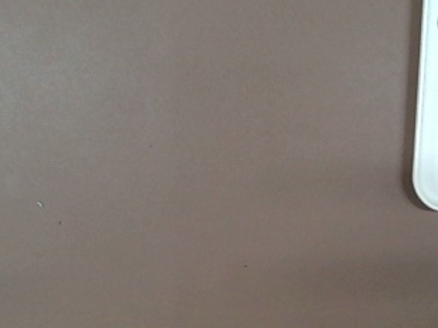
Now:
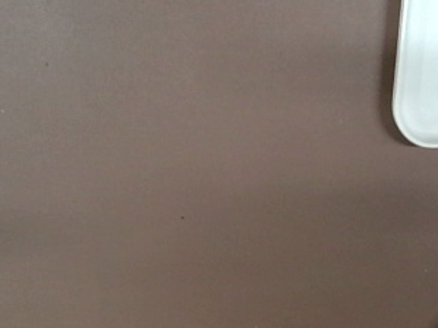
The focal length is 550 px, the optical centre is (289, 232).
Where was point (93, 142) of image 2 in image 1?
[180, 204]
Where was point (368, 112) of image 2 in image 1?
[393, 183]
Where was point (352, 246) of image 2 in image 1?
[382, 294]
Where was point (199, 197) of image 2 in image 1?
[259, 249]
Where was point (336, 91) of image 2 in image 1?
[368, 167]
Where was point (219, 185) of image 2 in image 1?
[275, 241]
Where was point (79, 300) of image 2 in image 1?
out of view
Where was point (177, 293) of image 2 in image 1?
out of view
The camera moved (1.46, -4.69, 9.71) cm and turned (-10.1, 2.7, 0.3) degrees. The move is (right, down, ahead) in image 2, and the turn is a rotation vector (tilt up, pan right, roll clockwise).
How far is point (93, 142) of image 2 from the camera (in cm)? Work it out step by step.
Match in image 1: (180, 204)
Lens distortion: small
Corrected for the turn = (180, 204) rotated by (10.1, -2.7, -0.3) degrees = (149, 105)
Parallax in x = 149 - 93 = 56 px
Pixels from centre = 149 - 289 = -140 px
Depth = (focal length · move right - pixels from centre · move ahead) / parallax = (550 · 1.46 - (-140) · 9.71) / 56 = (803 - (-1359.4)) / 56 = 2162.4 / 56 = 38.6 cm
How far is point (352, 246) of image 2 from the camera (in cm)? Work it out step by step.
Match in image 1: (382, 294)
Lens distortion: small
Corrected for the turn = (382, 294) rotated by (10.1, -2.7, -0.3) degrees = (355, 196)
Parallax in y = 196 - 246 = -50 px
Pixels from centre = 196 - 232 = -36 px
Depth = (focal length · move down - pixels from centre · move ahead) / parallax = (550 · (-4.69) - (-36) · 9.71) / (-50) = (-2579.5 - (-349.56)) / (-50) = -2229.94 / (-50) = 44.6 cm
